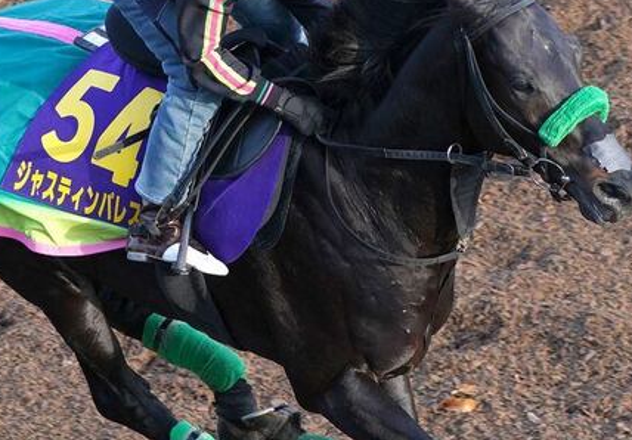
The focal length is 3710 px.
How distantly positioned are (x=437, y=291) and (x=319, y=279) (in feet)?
1.06

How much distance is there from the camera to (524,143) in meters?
9.01

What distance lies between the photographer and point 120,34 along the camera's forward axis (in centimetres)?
1080

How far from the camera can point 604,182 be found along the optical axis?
875 cm

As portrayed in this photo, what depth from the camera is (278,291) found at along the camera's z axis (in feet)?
33.6

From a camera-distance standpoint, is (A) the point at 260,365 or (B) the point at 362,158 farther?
(A) the point at 260,365

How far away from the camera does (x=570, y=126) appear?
8.81m

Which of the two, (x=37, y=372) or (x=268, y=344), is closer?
(x=268, y=344)

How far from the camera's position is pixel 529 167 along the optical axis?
9044 mm

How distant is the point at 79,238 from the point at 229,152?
808 mm

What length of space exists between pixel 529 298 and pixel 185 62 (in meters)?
3.64

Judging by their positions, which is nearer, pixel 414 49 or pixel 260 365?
pixel 414 49

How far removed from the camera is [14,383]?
1303cm

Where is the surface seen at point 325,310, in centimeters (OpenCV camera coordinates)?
(3, 25, 1006)

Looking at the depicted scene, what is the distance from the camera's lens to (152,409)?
11378 millimetres

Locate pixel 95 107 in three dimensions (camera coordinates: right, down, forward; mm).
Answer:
(-644, -330, 10834)

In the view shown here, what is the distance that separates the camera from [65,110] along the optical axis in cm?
1092

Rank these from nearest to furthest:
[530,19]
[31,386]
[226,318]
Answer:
[530,19]
[226,318]
[31,386]

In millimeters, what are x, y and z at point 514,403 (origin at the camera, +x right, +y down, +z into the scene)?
(651, 603, 12213)

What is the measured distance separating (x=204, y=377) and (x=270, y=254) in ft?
5.21

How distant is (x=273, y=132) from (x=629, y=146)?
491cm

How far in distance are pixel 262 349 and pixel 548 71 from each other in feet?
6.48

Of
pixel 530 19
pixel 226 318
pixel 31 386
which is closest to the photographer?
pixel 530 19
